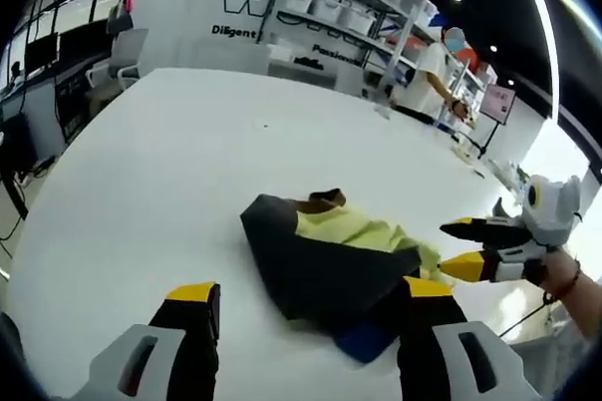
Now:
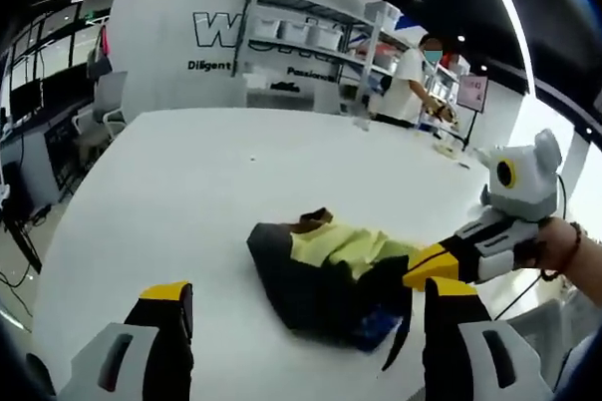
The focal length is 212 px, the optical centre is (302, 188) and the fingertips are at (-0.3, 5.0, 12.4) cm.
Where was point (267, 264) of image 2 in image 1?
[264, 243]
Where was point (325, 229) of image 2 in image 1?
[336, 214]
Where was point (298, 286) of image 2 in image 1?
[298, 275]
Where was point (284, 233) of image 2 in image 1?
[289, 211]
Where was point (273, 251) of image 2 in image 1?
[274, 229]
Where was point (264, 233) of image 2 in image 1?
[266, 207]
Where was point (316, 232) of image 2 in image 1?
[326, 215]
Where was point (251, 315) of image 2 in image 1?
[239, 297]
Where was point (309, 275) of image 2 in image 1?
[315, 262]
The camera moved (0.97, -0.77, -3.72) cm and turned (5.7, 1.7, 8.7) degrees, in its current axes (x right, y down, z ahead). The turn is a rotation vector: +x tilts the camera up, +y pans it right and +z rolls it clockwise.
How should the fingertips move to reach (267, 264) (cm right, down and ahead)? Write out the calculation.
Same point in image 1: (264, 243)
Lens distortion: small
Corrected for the turn = (264, 243) rotated by (-5.7, -1.7, -8.7) degrees = (267, 272)
Parallax in y = 272 - 264 = 8 px, too small to triangulate
Estimated depth ≈ 24.1 cm
Right of the camera ≈ -4.3 cm
Down from the camera ≈ 9.2 cm
From the fingertips = (right, down, depth) - fingertips = (-4.3, 9.2, 24.1) - (-0.3, 5.0, 12.4) = (-4.0, 4.2, 11.7) cm
Between the fingers? no
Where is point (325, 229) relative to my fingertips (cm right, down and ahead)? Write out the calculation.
Same point in image 1: (336, 214)
Lens distortion: small
Corrected for the turn = (336, 214) rotated by (-5.7, -1.7, -8.7) degrees = (335, 230)
Parallax in x = 335 - 325 = 10 px
Pixels from centre = 335 - 302 = 33 px
Depth = (focal length · move right - pixels from centre · move ahead) / parallax = (212 · 0.97 - 33 · (-3.72)) / 10 = (205.64 - (-122.76)) / 10 = 328.4 / 10 = 32.8 cm
Right of the camera ≈ 3.5 cm
Down from the camera ≈ 6.6 cm
From the fingertips = (right, down, depth) - fingertips = (3.5, 6.6, 32.8) - (-0.3, 5.0, 12.4) = (3.8, 1.6, 20.4) cm
Between the fingers? no
